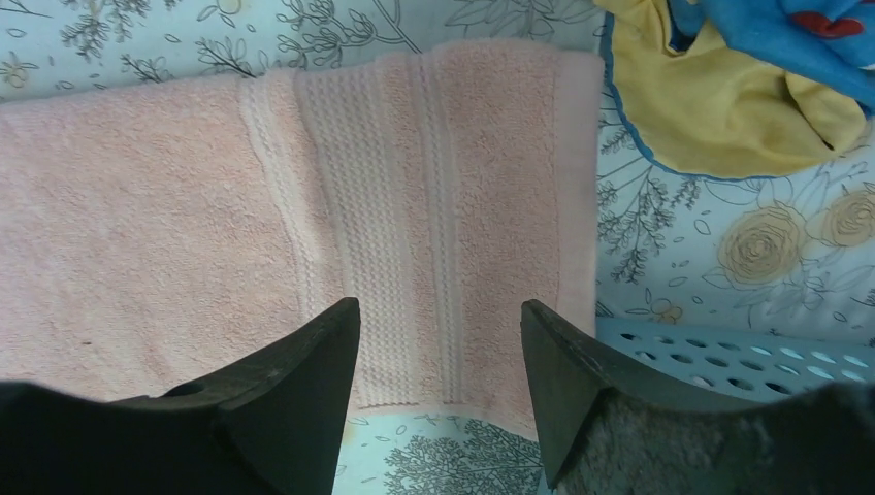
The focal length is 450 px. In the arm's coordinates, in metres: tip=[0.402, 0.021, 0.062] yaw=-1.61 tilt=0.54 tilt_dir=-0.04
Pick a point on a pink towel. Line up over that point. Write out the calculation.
Pink towel: at (220, 200)
Spot straight below the gripper: (440, 250)
Gap right in the image: about -0.099 m
Gap up in the image: about 0.022 m
Image right, in the arm's axes = (cos(yaw), sin(yaw)) = (cos(-1.61), sin(-1.61)) = (-0.039, -0.999)
Image up, in the arm's axes = (-sin(yaw), cos(yaw)) = (0.999, -0.039)
Move = gap right * image right + gap up * image up = -0.099 * (-0.039, -0.999) + 0.022 * (0.999, -0.039) = (0.026, 0.098) m
Target = tip + move = (0.402, 0.021) + (0.026, 0.098) = (0.428, 0.119) m
Length of the move = sqrt(0.026^2 + 0.098^2) = 0.101 m
Lined up before the move (within 0.02 m)? 0.101 >= 0.02, so no
